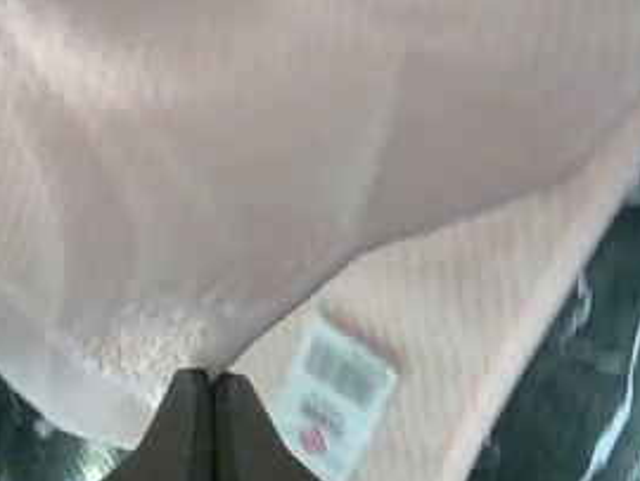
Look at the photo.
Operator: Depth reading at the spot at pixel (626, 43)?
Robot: 20.7 centimetres
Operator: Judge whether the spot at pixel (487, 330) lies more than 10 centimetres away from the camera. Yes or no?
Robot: yes
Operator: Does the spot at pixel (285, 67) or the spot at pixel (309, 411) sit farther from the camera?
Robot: the spot at pixel (309, 411)
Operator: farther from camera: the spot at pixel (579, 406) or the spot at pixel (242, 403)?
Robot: the spot at pixel (579, 406)
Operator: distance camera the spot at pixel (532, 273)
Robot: 23.9 centimetres
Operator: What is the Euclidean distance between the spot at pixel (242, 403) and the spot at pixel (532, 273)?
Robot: 13.1 centimetres
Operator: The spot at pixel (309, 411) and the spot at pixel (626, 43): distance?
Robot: 13.7 centimetres
